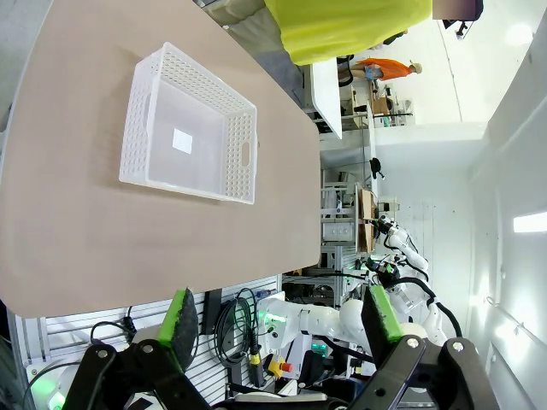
Input: How much distance lies between pixel (513, 242) and pixel (216, 131), point to point?
Options: 3.32 m | 1.33 m | 2.10 m
Output: 3.32 m
Input: Which object lies further away from the lens, pixel (216, 131) or pixel (427, 106)?
Options: pixel (427, 106) | pixel (216, 131)
Output: pixel (427, 106)
Input: Does pixel (354, 173) or pixel (158, 242) sit farther from the camera?
Options: pixel (158, 242) | pixel (354, 173)
Output: pixel (354, 173)
Input: How far off is pixel (513, 242) from whoever took this picture?
Options: 7.22 m | 12.11 m | 4.30 m | 2.57 m
Output: 2.57 m
Input: Let me know the depth of pixel (89, 91).
Options: 0.53 m | 0.35 m
Output: 0.35 m
